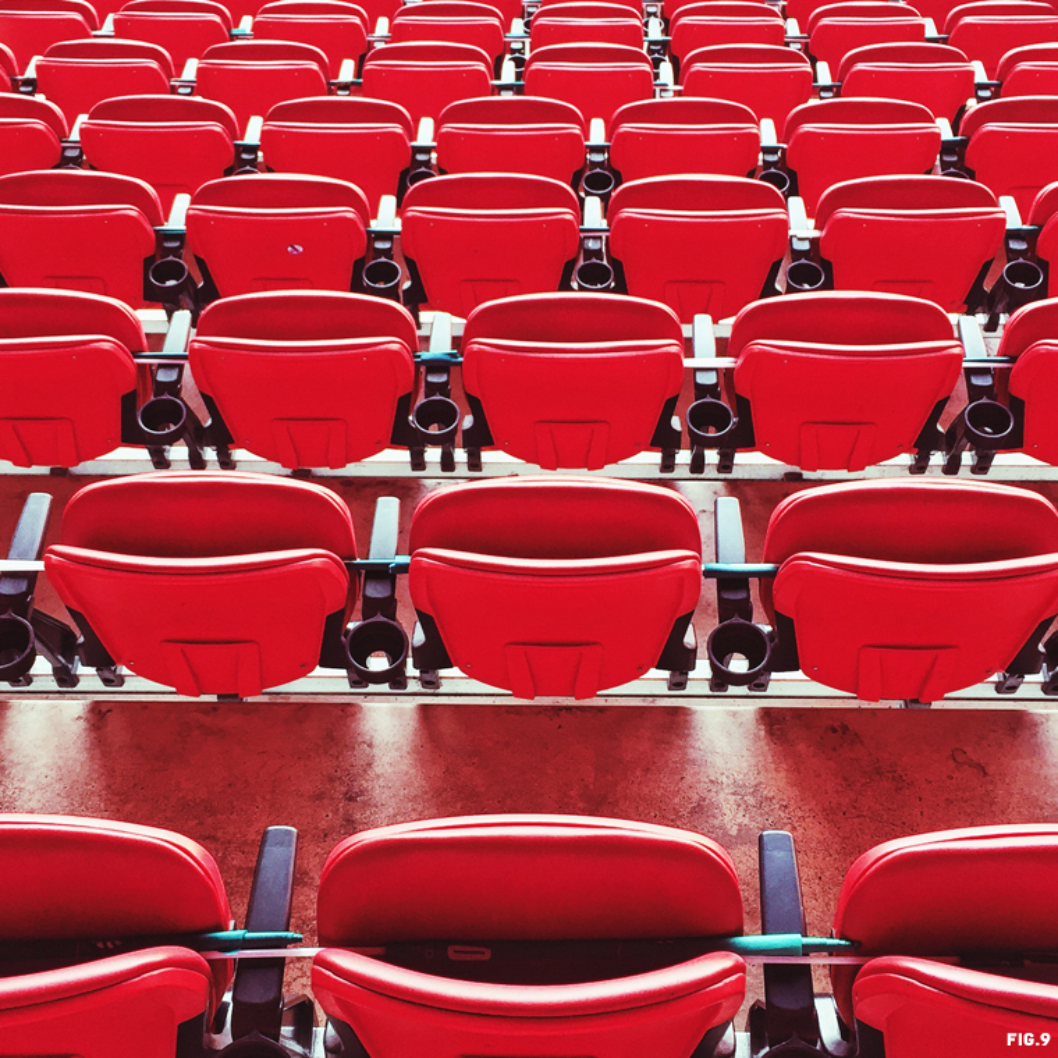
The black cup holder at (376, 646) width, in m? A rough figure will do.
~0.1 m
Which of these two is further from the camera: the black cup holder at (376, 646), the red stadium seat at (206, 577)?
the black cup holder
What's the z-distance of the plastic armrest at (265, 916) from the camera, in m? A rough figure will do.
~1.7 m
What distance separates the folding stadium seat at (538, 912) from the camera, in m? A rough figure will do.
~1.5 m
